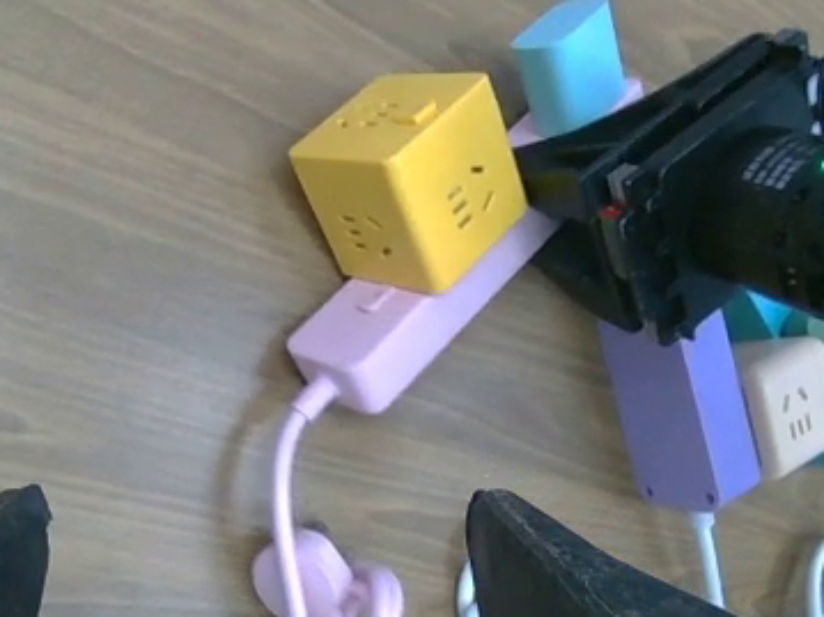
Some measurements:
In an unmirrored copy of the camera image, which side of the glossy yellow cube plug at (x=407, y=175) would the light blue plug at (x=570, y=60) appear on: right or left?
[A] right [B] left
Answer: [A]
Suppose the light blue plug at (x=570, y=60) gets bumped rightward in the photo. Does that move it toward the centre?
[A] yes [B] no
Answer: [B]
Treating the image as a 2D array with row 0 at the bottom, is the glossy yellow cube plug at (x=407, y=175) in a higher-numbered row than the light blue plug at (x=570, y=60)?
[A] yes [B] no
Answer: [B]
